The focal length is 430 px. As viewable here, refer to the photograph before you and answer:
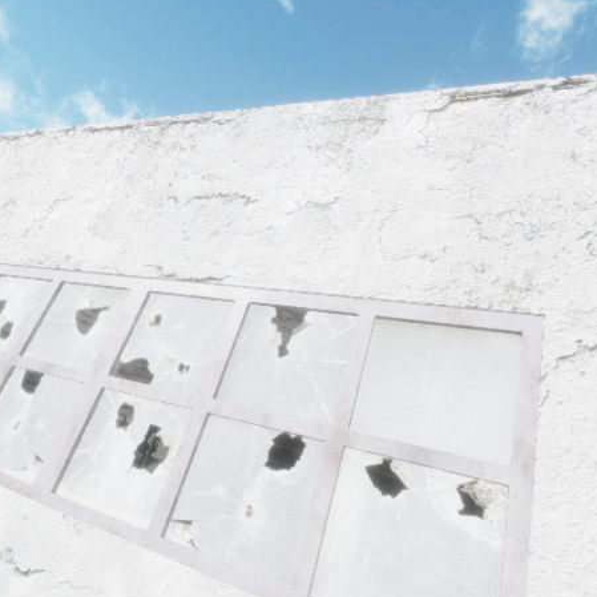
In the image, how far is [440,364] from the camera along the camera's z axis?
909 cm

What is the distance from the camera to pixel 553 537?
259 cm

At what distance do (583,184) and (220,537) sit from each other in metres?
9.45

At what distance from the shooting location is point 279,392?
15.0 meters

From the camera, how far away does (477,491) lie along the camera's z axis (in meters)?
18.4

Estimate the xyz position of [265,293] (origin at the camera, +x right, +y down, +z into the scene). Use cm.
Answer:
(-34, -4, 430)

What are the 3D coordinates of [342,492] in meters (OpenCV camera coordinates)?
(2.10, 9.37, 19.91)

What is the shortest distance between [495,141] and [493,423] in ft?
30.0

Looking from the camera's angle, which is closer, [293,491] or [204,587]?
[204,587]

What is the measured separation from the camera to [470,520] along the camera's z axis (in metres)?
17.9

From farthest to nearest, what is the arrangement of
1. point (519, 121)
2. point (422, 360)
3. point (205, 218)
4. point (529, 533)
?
point (422, 360), point (205, 218), point (519, 121), point (529, 533)

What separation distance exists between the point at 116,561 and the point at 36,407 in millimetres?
13679

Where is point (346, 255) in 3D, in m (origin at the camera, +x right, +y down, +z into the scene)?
(0.46, -0.40, 4.21)

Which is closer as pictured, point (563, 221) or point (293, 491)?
point (563, 221)

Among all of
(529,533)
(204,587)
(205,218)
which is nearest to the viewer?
(529,533)

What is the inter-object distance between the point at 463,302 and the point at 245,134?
3.68m

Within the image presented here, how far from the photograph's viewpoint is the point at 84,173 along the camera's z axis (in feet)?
21.1

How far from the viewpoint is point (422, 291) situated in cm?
376

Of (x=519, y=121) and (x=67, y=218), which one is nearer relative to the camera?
(x=519, y=121)

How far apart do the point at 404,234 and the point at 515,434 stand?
2004 mm

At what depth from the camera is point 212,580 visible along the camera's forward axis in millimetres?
2982

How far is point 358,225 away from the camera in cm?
436

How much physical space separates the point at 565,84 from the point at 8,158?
825cm
